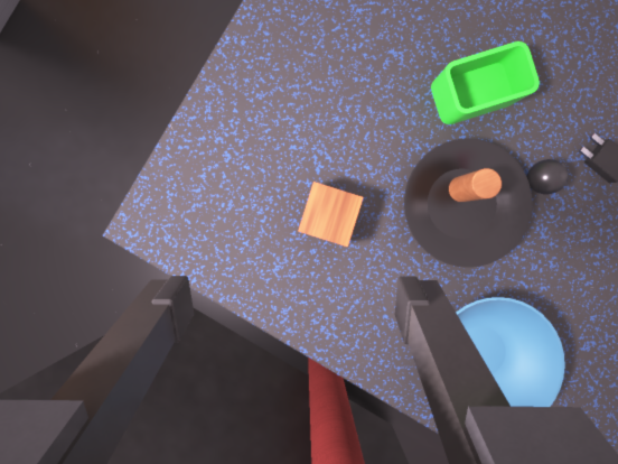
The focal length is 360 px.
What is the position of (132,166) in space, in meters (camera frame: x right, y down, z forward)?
(-0.529, -0.197, 1.085)

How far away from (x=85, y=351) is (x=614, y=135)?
2.850ft

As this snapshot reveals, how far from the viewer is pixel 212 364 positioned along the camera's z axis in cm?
84.2

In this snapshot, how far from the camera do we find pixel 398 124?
1.524ft

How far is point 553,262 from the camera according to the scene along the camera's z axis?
471mm

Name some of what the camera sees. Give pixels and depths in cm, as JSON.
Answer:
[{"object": "bowl", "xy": [516, 349], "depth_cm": 46.6}, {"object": "cylinder", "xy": [476, 185], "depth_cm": 39.8}, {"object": "cube", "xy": [330, 214], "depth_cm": 40.8}, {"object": "tray", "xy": [485, 82], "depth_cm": 46.2}, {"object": "ball", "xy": [548, 176], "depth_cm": 42.9}, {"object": "plug", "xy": [608, 159], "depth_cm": 45.3}]

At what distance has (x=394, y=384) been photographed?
47.2cm

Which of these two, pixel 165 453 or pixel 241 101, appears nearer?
pixel 241 101

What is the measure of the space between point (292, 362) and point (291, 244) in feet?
2.433

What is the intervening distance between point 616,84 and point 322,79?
1.247ft

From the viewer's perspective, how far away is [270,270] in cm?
46.6

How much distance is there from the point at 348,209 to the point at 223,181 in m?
0.168

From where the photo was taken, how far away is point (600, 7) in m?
0.465

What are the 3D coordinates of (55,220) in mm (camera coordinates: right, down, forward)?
(-758, -36, 1085)

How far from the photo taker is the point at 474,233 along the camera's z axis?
1.526 ft

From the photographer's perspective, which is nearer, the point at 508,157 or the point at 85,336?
the point at 508,157

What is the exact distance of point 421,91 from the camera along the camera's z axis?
1.522 ft
